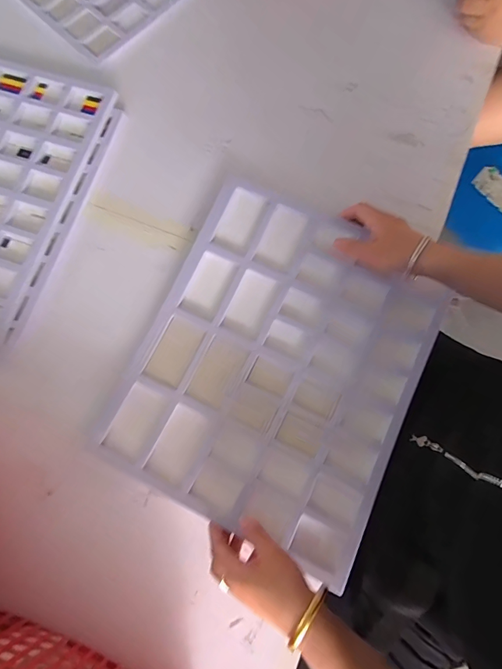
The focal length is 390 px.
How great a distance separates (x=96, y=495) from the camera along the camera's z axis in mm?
492

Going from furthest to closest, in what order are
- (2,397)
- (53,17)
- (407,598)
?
(53,17) → (2,397) → (407,598)

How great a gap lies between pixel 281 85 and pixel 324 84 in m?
0.07

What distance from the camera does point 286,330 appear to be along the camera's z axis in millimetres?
519

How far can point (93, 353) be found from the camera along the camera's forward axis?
0.54 m

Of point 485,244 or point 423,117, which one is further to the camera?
point 485,244

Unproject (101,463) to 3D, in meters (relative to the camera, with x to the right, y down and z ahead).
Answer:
(-0.190, 0.165, 0.490)

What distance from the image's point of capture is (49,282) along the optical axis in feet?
1.82

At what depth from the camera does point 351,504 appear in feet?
1.48

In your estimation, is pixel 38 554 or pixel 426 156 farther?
pixel 426 156

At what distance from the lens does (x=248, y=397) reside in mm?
501

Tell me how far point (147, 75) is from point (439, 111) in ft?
1.49

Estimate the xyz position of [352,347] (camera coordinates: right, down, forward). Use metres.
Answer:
(0.134, 0.017, 0.514)

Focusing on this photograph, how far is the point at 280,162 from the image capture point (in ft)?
1.96

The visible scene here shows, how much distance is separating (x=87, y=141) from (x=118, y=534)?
1.865 ft

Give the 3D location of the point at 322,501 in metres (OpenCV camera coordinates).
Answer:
(0.084, 0.197, 0.456)

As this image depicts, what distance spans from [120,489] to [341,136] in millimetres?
599

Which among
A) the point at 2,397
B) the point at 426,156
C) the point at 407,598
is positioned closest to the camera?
the point at 407,598

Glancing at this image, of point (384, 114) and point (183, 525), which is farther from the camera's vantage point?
point (384, 114)

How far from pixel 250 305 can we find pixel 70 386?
10.43 inches

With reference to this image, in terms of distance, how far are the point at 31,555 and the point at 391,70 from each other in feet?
2.84

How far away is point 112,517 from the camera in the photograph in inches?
19.35

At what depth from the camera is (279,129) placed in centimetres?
58.8
